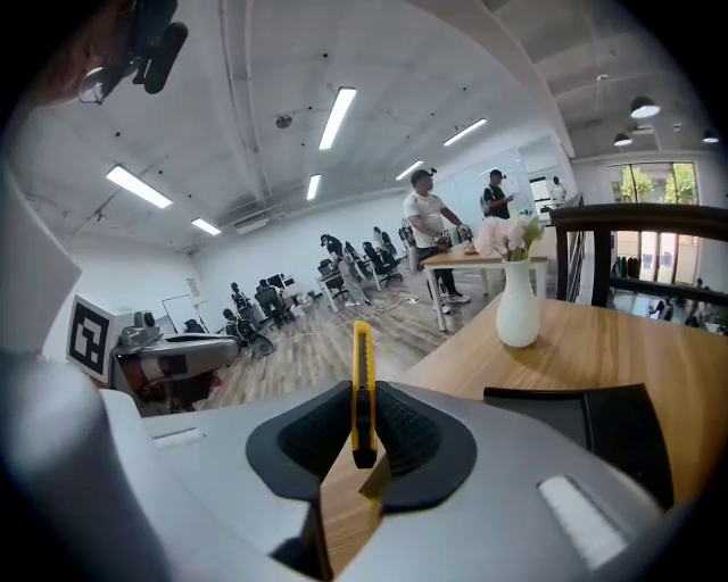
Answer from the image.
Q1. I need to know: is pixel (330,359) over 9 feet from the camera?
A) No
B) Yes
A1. A

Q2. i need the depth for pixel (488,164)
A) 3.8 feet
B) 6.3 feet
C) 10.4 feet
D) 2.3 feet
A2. C

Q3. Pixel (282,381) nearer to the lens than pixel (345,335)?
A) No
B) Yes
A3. B

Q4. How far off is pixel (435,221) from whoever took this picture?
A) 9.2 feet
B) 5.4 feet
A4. B

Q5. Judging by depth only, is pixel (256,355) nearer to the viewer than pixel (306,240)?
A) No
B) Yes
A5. B

